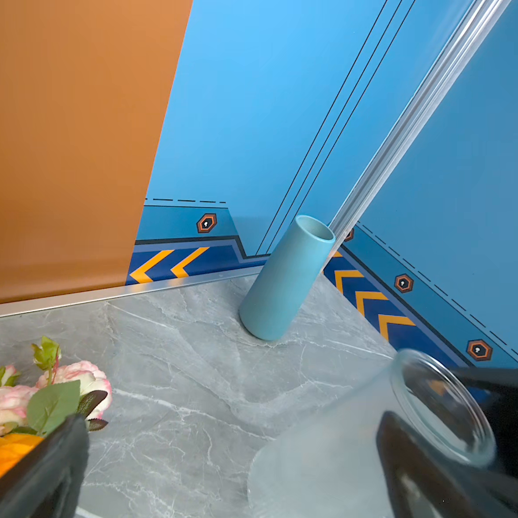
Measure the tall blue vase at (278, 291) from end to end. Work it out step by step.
Real span ≈ 22.0 cm
Edges: (253, 334), (321, 222)
Span in the image = √((321 − 253)² + (334 − 222)²) = 131 px
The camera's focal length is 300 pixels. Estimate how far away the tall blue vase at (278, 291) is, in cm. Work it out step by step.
Depth = focal length × real span / span in the image = 300 × 22.0 / 131 = 50.4 cm
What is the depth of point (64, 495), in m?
0.08
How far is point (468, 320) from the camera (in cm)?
65.8
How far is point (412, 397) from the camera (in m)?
0.19
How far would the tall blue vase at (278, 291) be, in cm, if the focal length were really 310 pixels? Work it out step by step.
Depth = focal length × real span / span in the image = 310 × 22.0 / 131 = 52.1 cm
